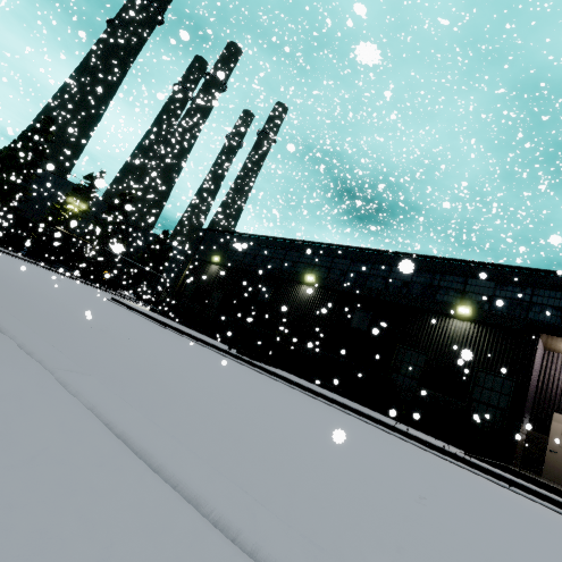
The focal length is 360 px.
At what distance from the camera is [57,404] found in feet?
7.17

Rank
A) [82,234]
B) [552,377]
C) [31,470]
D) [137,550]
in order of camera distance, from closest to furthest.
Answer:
[137,550] < [31,470] < [552,377] < [82,234]

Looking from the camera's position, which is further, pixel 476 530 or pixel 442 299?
pixel 442 299

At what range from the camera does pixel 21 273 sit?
1762 cm

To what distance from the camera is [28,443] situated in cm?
164

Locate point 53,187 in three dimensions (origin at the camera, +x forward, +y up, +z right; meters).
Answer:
(60.31, 14.98, -35.59)

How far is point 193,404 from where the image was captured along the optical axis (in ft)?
16.0

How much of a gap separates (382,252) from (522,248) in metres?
14.5

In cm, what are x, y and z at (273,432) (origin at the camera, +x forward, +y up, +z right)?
(507, -203, -8)

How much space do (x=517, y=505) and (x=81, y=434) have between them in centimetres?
890

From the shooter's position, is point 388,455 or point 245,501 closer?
point 245,501

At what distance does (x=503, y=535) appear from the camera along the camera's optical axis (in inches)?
175

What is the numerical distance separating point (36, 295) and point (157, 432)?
10.2 metres

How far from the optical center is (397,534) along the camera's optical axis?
3.07 meters

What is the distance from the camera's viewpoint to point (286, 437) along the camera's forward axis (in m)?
5.05

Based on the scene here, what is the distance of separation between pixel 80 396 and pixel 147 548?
1.42 m

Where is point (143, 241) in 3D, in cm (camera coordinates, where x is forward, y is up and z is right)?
(7633, 833, -2745)

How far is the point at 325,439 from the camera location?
6.11 metres

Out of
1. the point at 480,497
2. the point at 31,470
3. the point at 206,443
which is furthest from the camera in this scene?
the point at 480,497

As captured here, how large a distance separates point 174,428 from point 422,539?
7.84 ft

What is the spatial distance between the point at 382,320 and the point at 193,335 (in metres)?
9.63

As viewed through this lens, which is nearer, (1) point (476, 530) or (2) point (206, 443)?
(2) point (206, 443)

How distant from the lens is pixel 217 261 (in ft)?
93.0
